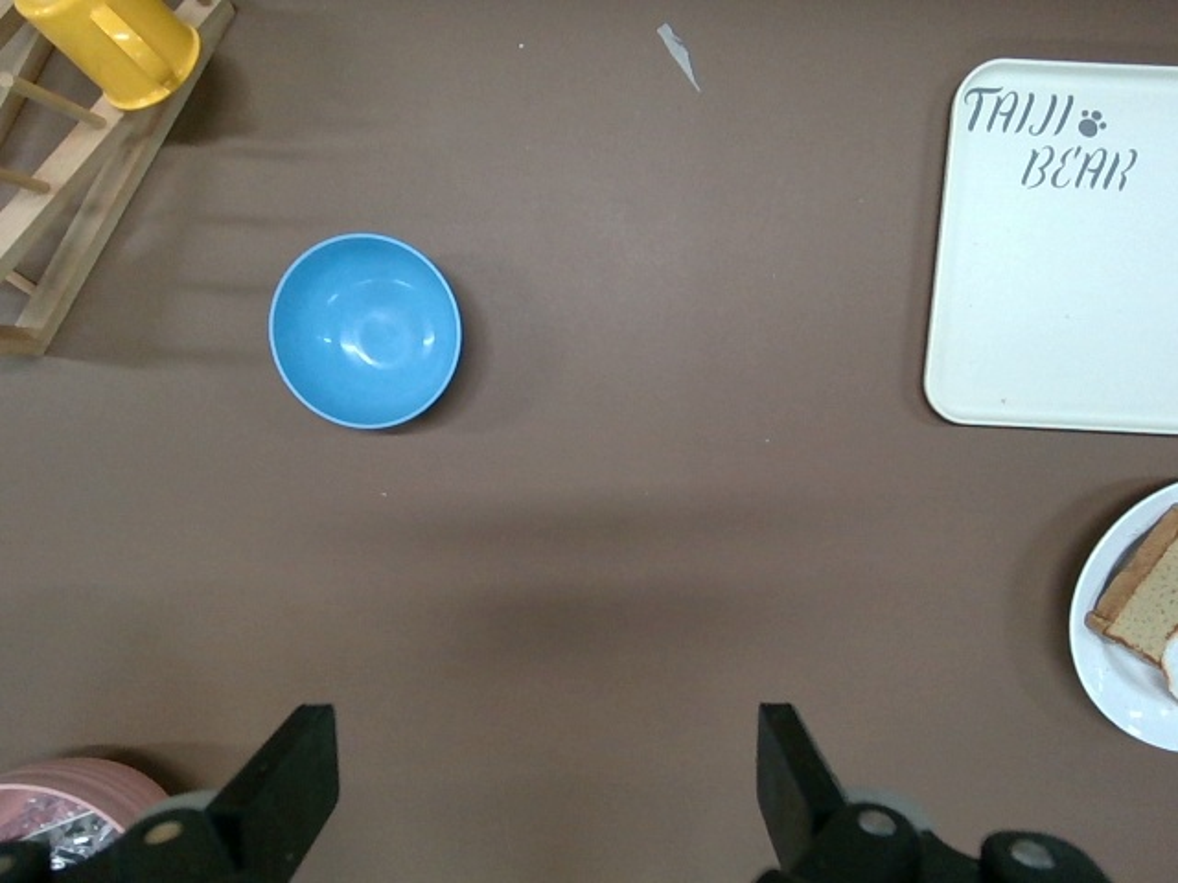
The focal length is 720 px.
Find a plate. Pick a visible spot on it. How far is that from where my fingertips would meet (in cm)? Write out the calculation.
Where the fingertips would meet: pixel (549, 719), depth ≈ 16.4 cm
Plate: pixel (1053, 326), depth ≈ 53.7 cm
Forward = object depth − fingertip depth = 53.7 − 16.4 = 37.3 cm
Right of the fingertips ≈ 35.9 cm
Down from the fingertips ≈ -15.6 cm
Straight-line distance = √(forward² + right² + down²) = √(37.3² + 35.9² + (-15.6)²) = 54.1 cm
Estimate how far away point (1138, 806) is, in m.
0.58
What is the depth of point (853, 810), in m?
0.11
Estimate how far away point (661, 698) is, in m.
0.57
